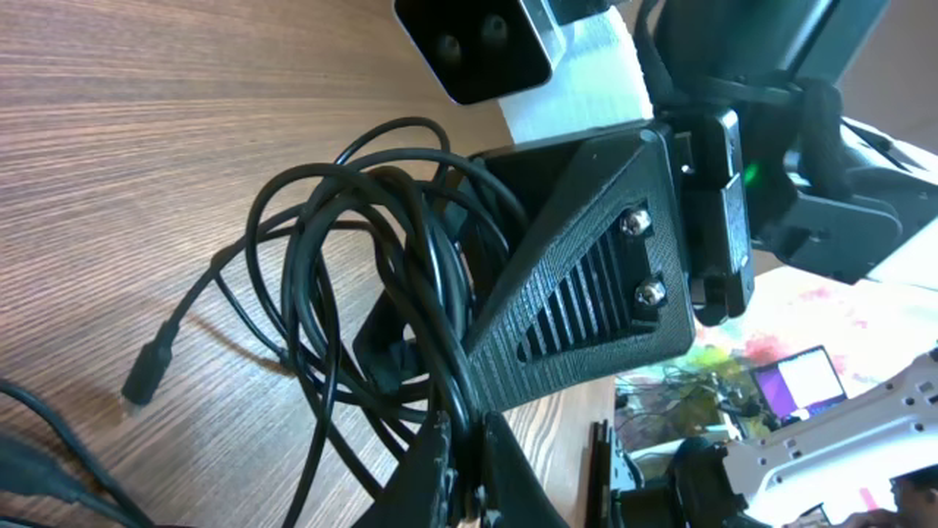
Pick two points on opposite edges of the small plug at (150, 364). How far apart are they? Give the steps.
True size ≈ 4.1 cm
Edge pixels: (127, 412), (171, 324)
Size in pixels = √((171 − 127)² + (412 − 324)²) = 98 px
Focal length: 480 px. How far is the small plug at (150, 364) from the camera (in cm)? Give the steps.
Depth = focal length × true size ÷ size in pixels = 480 × 4.1 ÷ 98 = 20.1 cm
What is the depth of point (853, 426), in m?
0.372
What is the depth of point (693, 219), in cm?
13.8
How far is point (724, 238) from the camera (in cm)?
13.5
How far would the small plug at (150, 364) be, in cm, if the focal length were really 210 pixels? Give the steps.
Depth = focal length × true size ÷ size in pixels = 210 × 4.1 ÷ 98 = 8.8 cm
